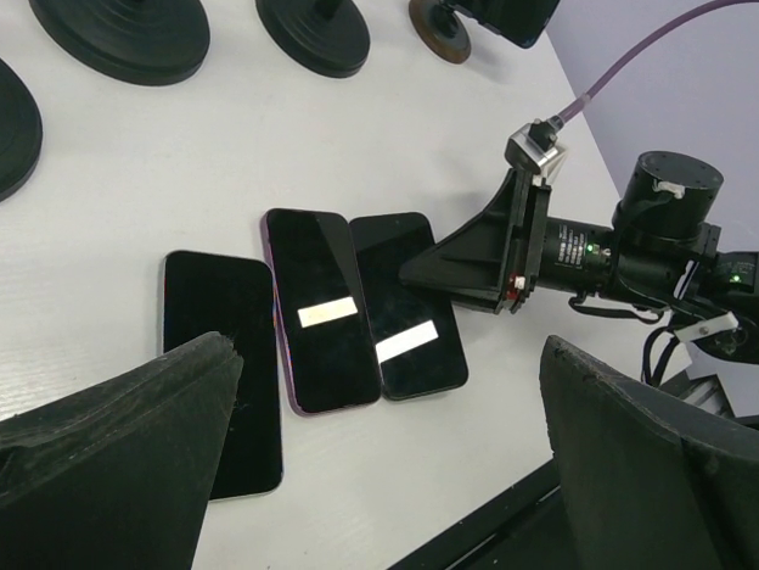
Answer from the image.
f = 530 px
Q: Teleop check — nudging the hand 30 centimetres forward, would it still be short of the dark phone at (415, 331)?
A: No.
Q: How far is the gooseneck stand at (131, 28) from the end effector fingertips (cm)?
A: 32.1 centimetres.
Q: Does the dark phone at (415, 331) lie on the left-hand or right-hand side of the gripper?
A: Right.
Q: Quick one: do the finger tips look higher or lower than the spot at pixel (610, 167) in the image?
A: Lower.
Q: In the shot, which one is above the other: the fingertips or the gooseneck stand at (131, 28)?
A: The gooseneck stand at (131, 28).
